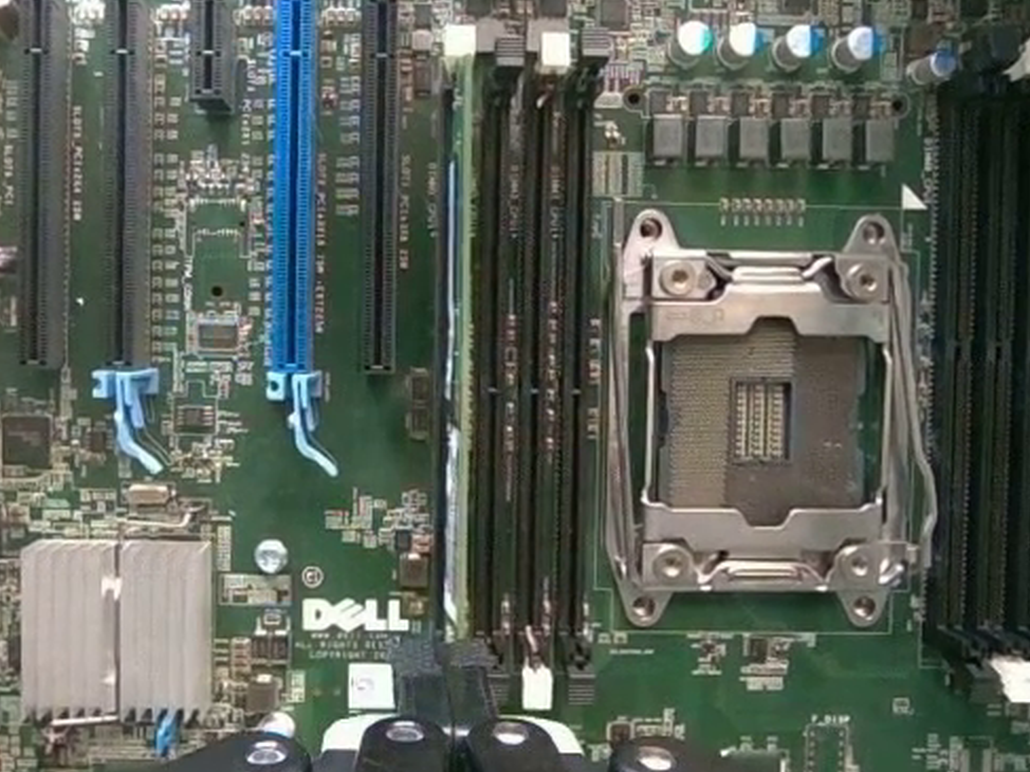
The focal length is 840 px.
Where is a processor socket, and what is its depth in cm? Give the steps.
Location: (762, 400)
Edges: (764, 591), (771, 253)
Size in the image = √((771 - 764)² + (591 - 253)²) = 338 px
Actual size ≈ 8.4 cm
Depth = focal length · actual size / size in the image = 840 · 8.4 / 338 = 20.9 cm
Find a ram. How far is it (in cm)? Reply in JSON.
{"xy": [453, 369], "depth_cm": 19.7}
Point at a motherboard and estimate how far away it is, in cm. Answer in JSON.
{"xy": [252, 476], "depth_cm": 20.9}
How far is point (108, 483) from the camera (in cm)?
20.9
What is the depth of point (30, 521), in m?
0.209
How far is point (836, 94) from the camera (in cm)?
20.8
